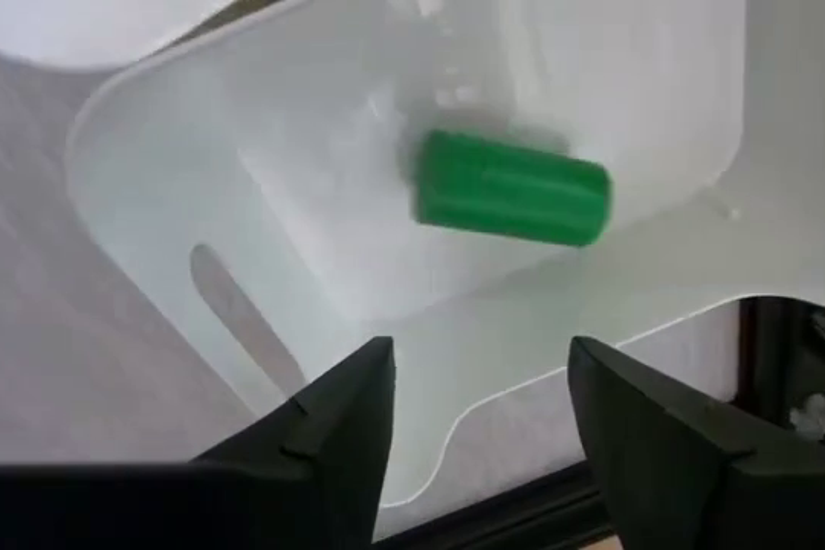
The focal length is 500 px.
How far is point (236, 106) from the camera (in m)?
0.159
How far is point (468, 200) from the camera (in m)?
0.164
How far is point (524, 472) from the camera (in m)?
0.299
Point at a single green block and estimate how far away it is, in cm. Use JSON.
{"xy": [512, 187], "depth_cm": 16.5}
